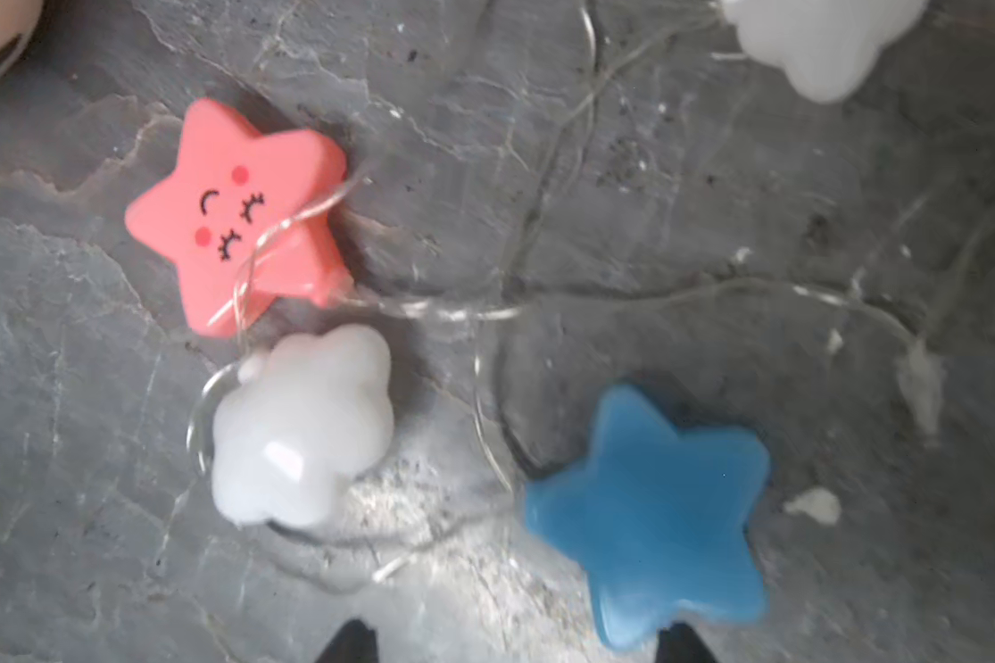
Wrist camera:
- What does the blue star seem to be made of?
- Smooth plastic
- Planning a pinch grasp on the white cloud at (301, 426): how wide is it?
- About 4.4 cm.
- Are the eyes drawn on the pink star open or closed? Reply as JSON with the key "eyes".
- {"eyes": "closed"}
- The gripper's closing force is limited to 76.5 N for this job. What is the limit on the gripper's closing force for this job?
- The gripper's closing force is limited to 76.5 N.
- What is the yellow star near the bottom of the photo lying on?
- The star near the bottom is blue, not yellow, and it is lying on a grey, marbled surface.
